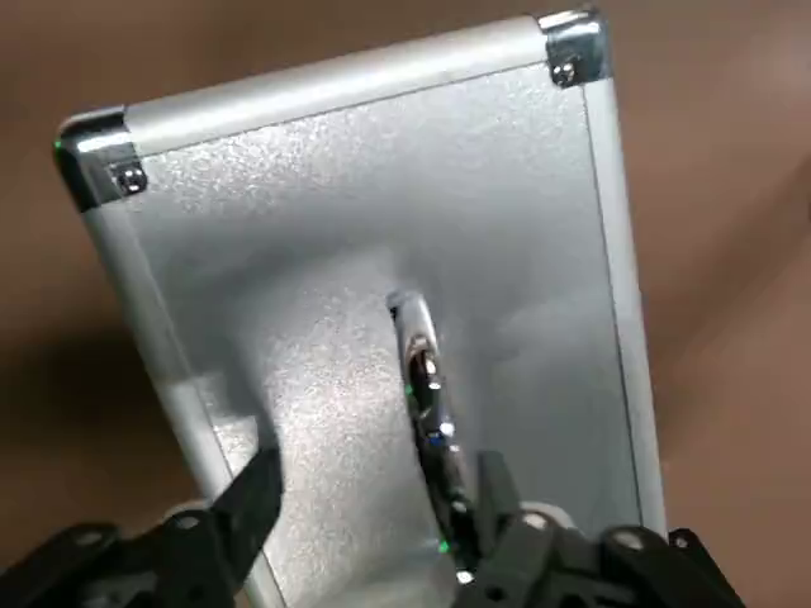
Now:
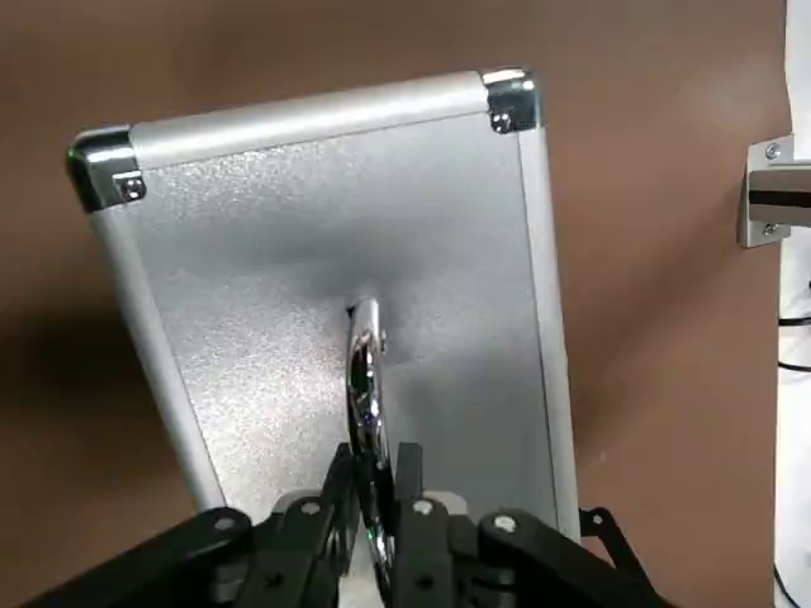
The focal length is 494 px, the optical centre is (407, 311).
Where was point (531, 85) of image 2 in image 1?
[596, 27]
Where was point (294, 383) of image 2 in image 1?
[333, 400]
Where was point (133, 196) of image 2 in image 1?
[133, 189]
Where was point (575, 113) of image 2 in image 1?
[620, 88]
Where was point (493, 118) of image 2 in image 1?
[553, 69]
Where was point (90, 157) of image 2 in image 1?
[80, 146]
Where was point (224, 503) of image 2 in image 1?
hidden
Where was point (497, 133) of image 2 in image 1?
[558, 87]
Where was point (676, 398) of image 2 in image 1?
[746, 398]
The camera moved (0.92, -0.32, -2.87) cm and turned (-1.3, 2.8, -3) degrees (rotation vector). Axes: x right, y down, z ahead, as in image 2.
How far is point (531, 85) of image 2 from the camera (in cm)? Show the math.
Match in image 1: (596, 27)
Lens distortion: small
With the camera's turn undone = (596, 27) rotated by (1.3, -2.8, 3) degrees = (586, 27)
Shift in y = 27 - 85 = -58 px
Pixels from centre = 27 - 311 = -284 px
Depth = (focal length * move down - pixels from centre * move ahead) / shift = (494 * (-0.32) - (-284) * (-2.87)) / (-58) = (-158.08 - 815.08) / (-58) = -973.16 / (-58) = 16.8 cm
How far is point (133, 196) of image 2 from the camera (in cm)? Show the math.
Match in image 1: (133, 189)
Lens distortion: small
With the camera's turn undone = (133, 189) rotated by (1.3, -2.8, 3) degrees = (106, 158)
Shift in y = 158 - 196 = -38 px
Pixels from centre = 158 - 311 = -153 px
Depth = (focal length * move down - pixels from centre * move ahead) / shift = (494 * (-0.32) - (-153) * (-2.87)) / (-38) = (-158.08 - 439.11) / (-38) = -597.19 / (-38) = 15.7 cm
